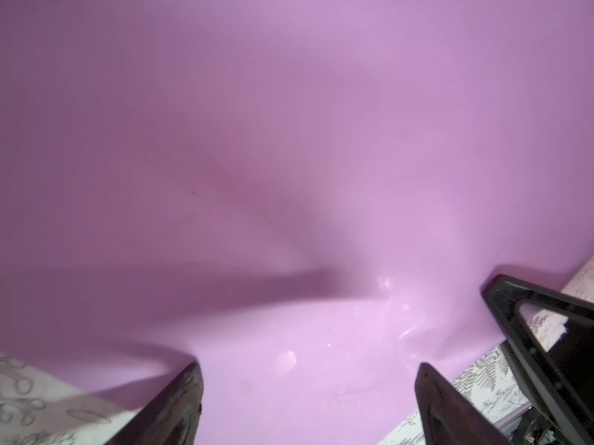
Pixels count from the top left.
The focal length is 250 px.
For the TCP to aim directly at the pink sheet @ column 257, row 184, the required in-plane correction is one centimetre left and seven centimetres up.
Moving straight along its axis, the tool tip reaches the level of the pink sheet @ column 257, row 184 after one centimetre.
